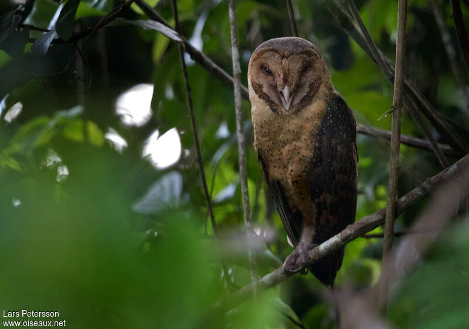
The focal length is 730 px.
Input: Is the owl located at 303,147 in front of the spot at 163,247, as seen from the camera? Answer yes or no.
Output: No.
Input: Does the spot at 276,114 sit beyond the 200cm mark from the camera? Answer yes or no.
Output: No.
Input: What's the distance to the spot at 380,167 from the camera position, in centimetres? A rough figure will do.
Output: 109cm.
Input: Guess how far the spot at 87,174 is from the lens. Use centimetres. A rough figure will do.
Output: 43cm.
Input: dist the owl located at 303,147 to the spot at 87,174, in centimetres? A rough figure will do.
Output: 44cm.
